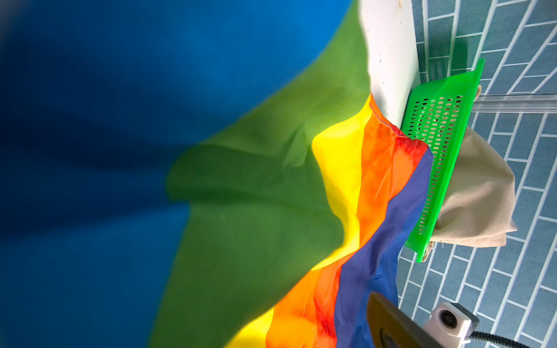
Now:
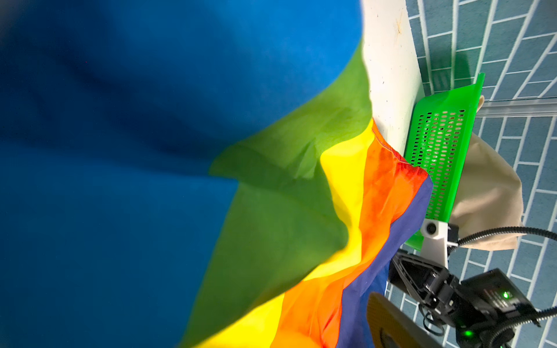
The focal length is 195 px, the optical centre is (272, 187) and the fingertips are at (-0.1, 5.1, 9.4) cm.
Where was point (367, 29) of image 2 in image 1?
out of view
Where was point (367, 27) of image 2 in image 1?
out of view
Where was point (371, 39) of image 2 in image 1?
[370, 5]
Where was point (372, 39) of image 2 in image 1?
[371, 6]
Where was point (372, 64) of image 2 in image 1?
[371, 36]
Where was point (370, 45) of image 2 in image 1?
[369, 12]
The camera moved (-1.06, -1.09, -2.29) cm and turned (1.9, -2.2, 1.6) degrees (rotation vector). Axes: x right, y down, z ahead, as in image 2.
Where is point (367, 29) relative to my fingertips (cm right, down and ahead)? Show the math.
Match in image 1: out of view, so can't triangulate
Estimated depth ≈ 20.4 cm
Right of the camera ≈ 10.1 cm
Down from the camera ≈ -15.5 cm
Offset = (right, down, depth) - fingertips = (10.1, -15.5, 20.4) - (-0.1, 5.1, 9.4) = (10.2, -20.6, 11.0) cm
Between the fingers? no
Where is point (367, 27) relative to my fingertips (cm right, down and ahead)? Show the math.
Match in image 1: out of view, so can't triangulate
Estimated depth ≈ 20.4 cm
Right of the camera ≈ 10.1 cm
Down from the camera ≈ -15.7 cm
Offset = (right, down, depth) - fingertips = (10.1, -15.7, 20.4) - (-0.1, 5.1, 9.4) = (10.2, -20.8, 11.0) cm
Between the fingers? no
